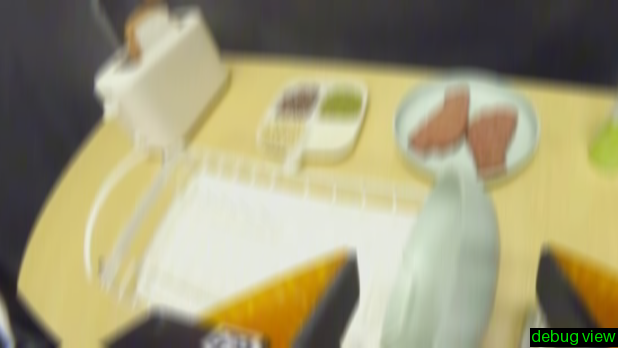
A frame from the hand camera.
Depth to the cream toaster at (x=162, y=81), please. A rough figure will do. 51 centimeters.
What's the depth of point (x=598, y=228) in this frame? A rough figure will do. 31 centimeters.
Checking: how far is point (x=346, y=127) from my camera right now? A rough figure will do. 51 centimeters.
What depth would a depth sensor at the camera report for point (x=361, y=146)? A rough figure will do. 50 centimeters.
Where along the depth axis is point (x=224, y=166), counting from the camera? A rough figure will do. 52 centimeters.
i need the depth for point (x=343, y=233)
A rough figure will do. 40 centimeters.
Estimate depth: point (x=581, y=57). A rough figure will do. 49 centimeters.
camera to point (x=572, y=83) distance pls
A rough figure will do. 54 centimeters.
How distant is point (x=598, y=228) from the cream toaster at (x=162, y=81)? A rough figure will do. 63 centimeters.
